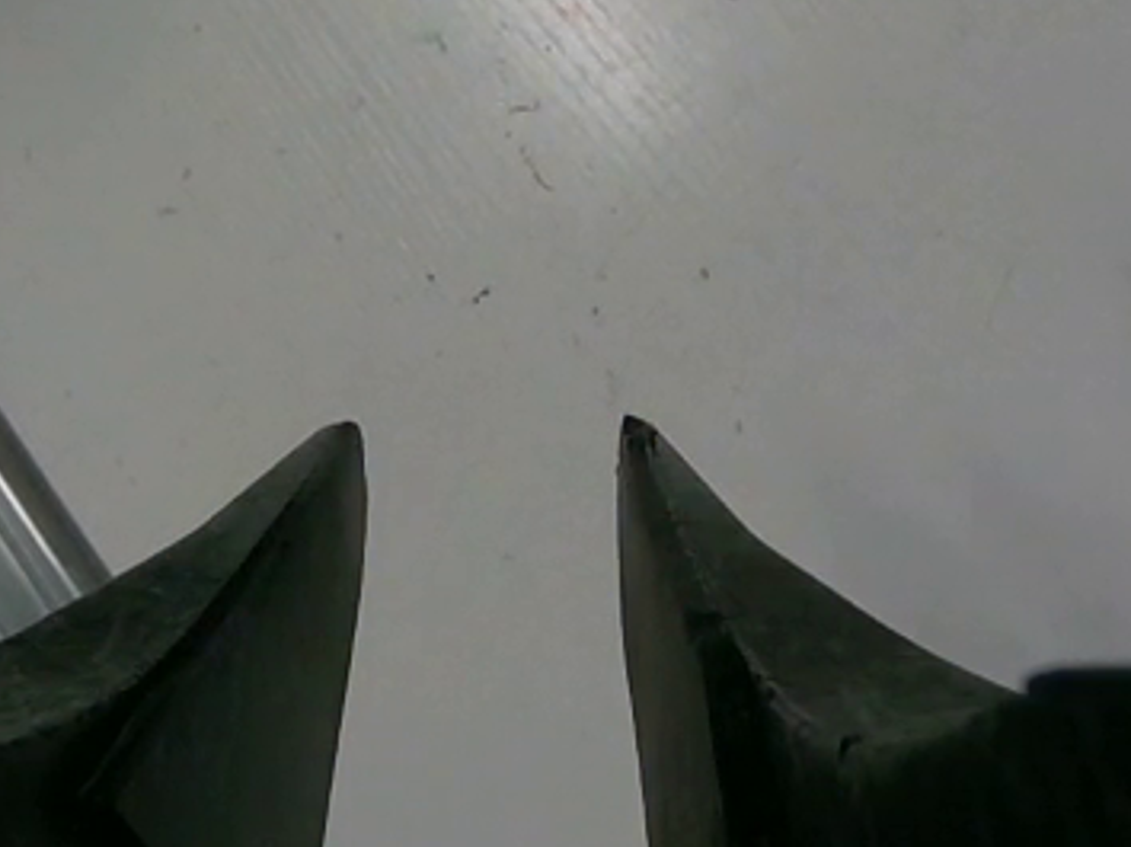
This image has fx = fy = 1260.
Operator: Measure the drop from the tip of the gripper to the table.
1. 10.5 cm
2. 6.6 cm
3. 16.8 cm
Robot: 3
